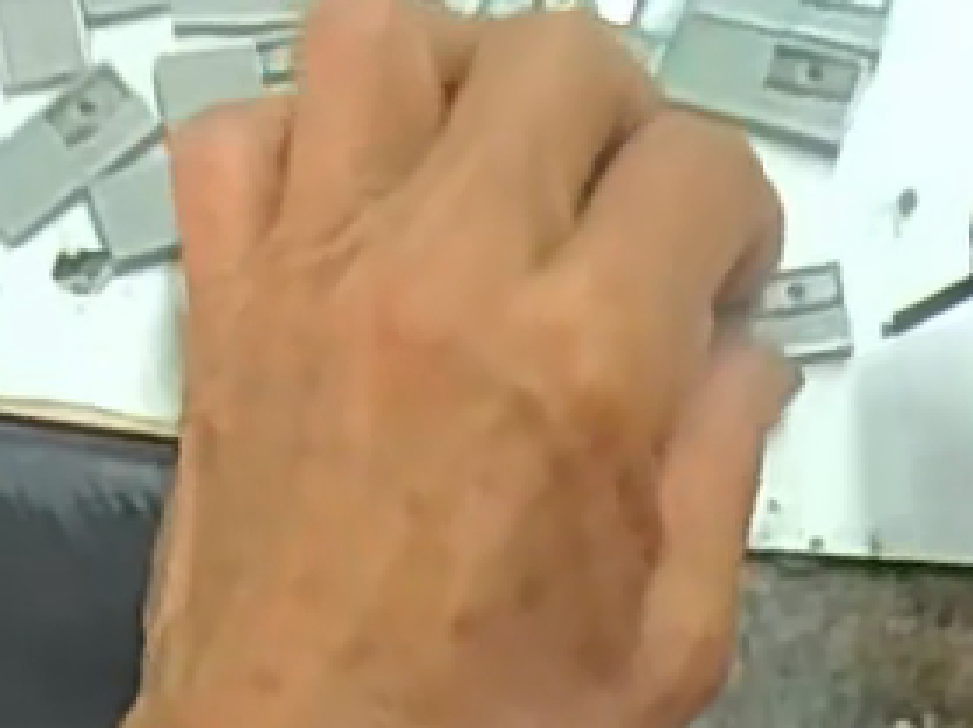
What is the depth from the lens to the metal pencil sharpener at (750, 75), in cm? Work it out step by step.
Edge pixels: (664, 47), (852, 110)
Real size across the line of sight ≈ 2.8 cm
Apparent size = √((852 - 664)² + (110 - 47)²) = 198 px
Focal length ≈ 1960 px
Distance = focal length × real size / apparent size = 1960 × 2.8 / 198 = 27.7 cm
